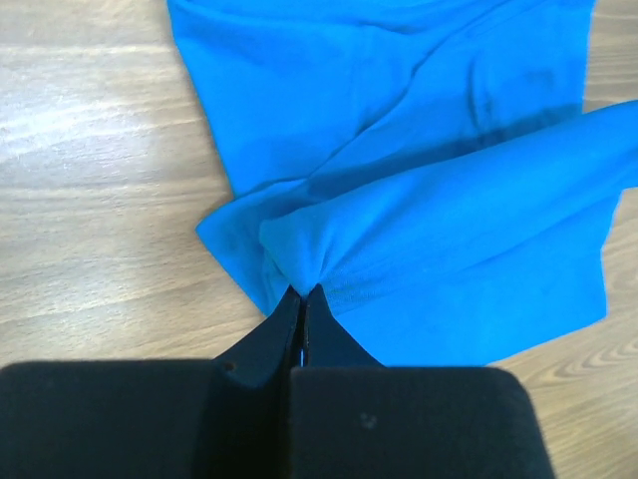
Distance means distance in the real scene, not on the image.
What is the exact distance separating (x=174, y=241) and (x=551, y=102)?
0.233 m

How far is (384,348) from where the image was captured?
0.780 feet

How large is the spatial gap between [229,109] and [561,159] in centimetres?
16.5

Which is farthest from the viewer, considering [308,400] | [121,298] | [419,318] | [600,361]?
[600,361]

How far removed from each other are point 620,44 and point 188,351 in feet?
1.062

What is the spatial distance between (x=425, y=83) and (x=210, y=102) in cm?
11.3

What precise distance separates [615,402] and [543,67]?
12.54 inches

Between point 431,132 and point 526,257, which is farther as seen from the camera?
point 526,257

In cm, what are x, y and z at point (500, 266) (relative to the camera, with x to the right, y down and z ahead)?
(11.7, 1.4, 25.3)

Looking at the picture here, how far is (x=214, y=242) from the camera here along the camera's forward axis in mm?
191

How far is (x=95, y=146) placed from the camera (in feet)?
0.560

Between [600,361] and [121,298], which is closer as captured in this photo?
[121,298]

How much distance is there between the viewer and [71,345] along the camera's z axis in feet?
0.627

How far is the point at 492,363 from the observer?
291mm

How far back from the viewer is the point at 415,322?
24.2cm

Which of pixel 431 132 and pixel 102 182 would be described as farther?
pixel 431 132

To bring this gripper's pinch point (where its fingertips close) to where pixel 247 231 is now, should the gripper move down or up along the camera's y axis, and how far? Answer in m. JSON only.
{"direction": "up", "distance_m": 0.023}

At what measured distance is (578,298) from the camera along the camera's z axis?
29.0 cm

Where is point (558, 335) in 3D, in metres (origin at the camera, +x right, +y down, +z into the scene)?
(0.180, 0.069, 0.293)

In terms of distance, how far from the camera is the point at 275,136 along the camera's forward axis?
190 millimetres

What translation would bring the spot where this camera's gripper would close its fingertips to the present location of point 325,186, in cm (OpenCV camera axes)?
(0.8, -4.6, 5.0)

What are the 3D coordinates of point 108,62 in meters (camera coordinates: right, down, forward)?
(-0.091, -0.077, 0.164)

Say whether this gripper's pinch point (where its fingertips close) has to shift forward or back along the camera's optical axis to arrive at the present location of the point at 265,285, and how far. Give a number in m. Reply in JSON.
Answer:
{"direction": "forward", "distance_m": 0.048}

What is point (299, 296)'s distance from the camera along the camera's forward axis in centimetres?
12.7

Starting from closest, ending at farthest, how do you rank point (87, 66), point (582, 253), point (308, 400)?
point (308, 400), point (87, 66), point (582, 253)

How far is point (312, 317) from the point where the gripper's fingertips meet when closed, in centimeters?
4.5

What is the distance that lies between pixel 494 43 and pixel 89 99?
0.210 m
